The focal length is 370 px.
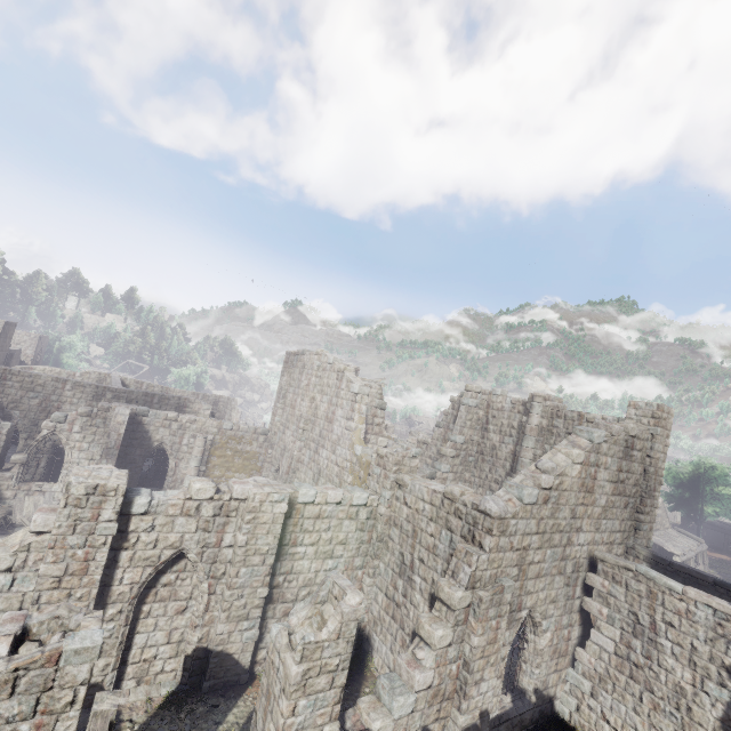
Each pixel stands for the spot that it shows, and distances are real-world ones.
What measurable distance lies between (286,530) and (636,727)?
1227cm

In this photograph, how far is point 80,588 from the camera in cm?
927

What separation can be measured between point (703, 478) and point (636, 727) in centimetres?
4695

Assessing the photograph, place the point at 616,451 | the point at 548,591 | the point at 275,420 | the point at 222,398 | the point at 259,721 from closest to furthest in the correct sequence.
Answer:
1. the point at 259,721
2. the point at 548,591
3. the point at 616,451
4. the point at 275,420
5. the point at 222,398

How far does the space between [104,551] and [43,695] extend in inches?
197

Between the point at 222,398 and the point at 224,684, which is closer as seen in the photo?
the point at 224,684

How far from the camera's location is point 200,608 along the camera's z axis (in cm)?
1113

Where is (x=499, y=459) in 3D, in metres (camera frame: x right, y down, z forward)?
(7.92, 5.56, 21.56)

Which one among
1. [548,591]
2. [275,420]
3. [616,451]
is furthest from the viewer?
[275,420]

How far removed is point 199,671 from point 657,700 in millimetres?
13770

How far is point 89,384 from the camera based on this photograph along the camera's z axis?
78.8 ft

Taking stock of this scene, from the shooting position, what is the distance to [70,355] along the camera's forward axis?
193 ft

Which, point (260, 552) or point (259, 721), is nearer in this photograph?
point (259, 721)

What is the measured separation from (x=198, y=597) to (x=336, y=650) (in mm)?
6041

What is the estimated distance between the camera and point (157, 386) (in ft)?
114

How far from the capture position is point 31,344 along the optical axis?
45188 mm

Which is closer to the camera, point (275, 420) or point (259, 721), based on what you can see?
point (259, 721)

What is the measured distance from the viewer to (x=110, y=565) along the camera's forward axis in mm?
9867

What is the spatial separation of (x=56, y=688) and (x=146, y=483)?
2421cm

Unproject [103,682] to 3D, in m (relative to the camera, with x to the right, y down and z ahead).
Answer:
(-7.09, 8.57, 9.88)

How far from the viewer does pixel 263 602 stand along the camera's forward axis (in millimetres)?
11742

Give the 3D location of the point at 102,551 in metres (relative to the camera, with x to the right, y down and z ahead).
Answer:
(-6.83, 4.81, 9.48)

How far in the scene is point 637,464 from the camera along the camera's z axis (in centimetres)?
1509
